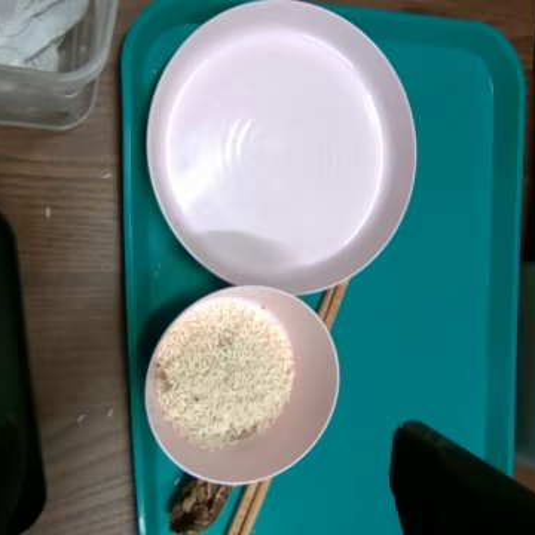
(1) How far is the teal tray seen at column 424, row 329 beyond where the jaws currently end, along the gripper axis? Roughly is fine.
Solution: 24cm
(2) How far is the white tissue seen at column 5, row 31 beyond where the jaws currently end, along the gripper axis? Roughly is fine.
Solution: 20cm
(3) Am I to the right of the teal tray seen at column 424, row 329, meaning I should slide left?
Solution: No
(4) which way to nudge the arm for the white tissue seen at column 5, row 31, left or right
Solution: Left
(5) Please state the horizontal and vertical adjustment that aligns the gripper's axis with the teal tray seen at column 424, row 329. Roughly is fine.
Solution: Right: 17cm / down: 13cm
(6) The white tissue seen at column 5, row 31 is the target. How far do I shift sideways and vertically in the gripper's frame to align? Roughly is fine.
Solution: Left: 11cm / up: 7cm
